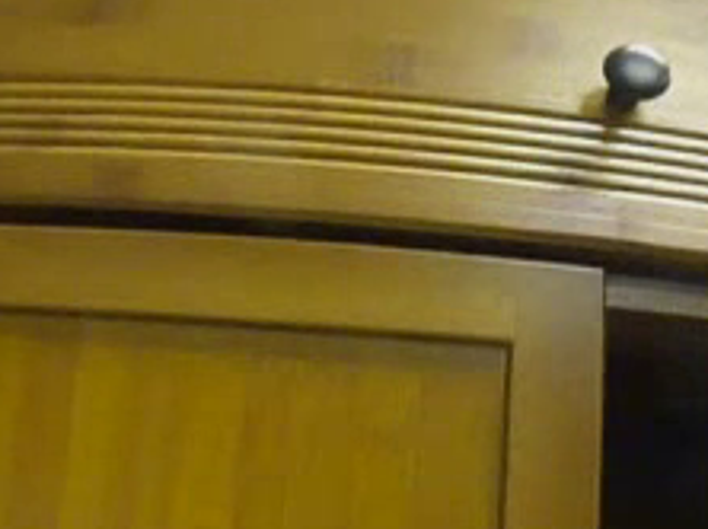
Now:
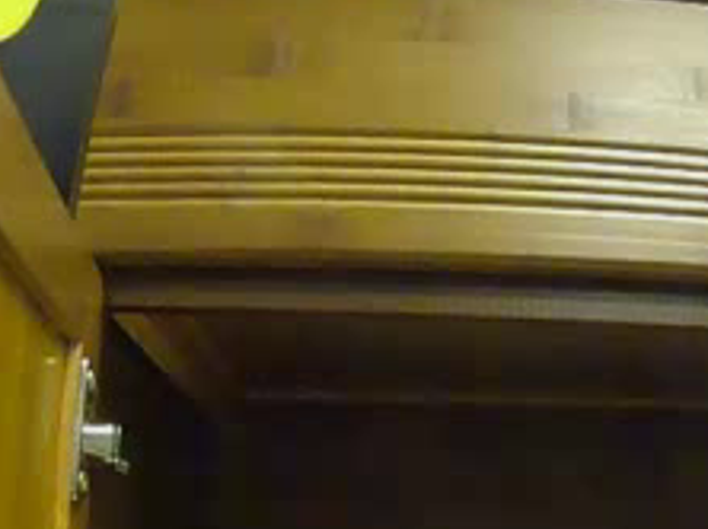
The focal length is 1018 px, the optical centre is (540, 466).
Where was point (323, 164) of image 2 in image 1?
[136, 116]
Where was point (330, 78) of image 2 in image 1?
[157, 26]
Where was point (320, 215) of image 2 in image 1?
[123, 167]
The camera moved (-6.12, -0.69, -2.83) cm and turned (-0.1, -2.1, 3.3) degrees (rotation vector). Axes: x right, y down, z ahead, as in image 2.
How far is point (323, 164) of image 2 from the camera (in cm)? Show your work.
Same point in image 1: (136, 116)
Lens distortion: too large to triangulate
Depth ~ 36.4 cm
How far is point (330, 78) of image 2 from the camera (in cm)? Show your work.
Same point in image 1: (157, 26)
Lens distortion: too large to triangulate
Depth ~ 37.4 cm
